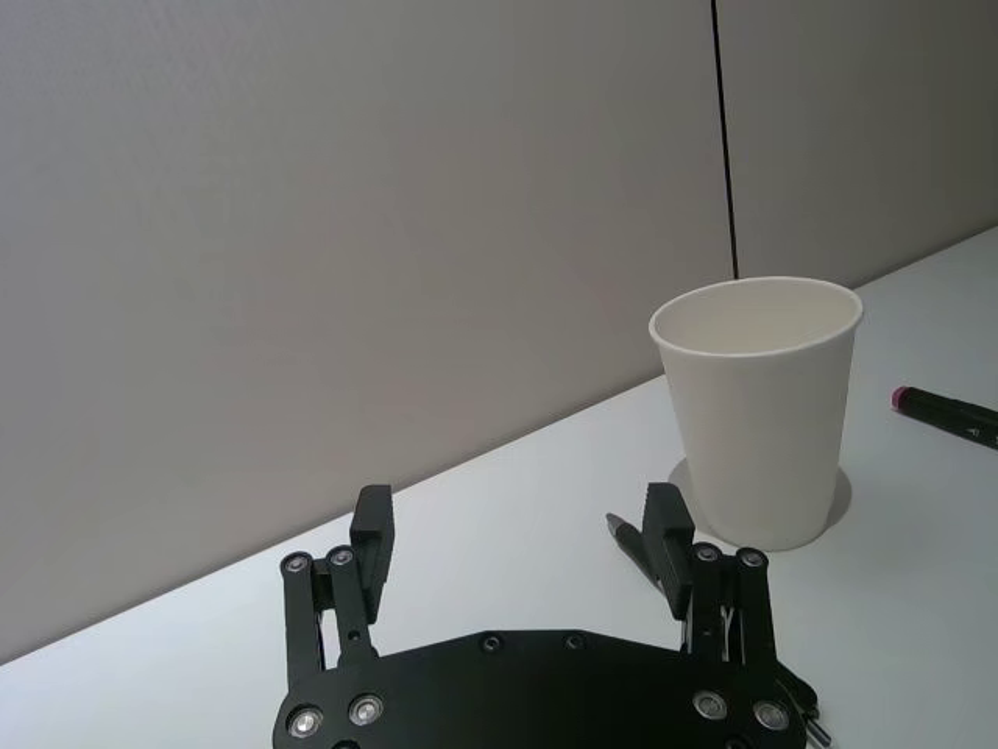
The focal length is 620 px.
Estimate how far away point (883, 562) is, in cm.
27.3
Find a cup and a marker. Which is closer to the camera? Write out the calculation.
Cup: at (774, 456), depth: about 26.3 cm
Marker: at (972, 422), depth: about 32.3 cm
Comparison: 26.3 < 32.3
Answer: cup
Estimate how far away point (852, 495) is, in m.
0.314
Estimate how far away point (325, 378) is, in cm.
37.8
